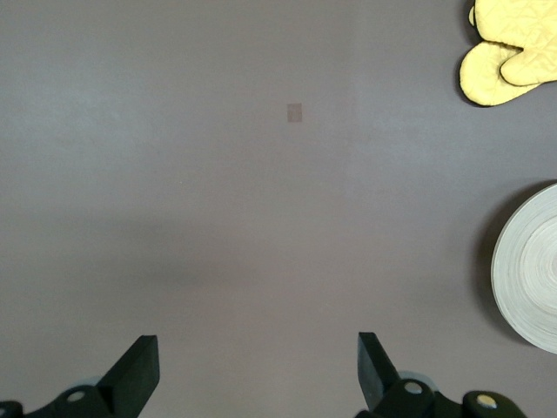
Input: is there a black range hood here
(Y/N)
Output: N
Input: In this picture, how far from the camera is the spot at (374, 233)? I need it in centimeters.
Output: 57.4cm
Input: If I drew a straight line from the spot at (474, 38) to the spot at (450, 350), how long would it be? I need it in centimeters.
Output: 53.0cm
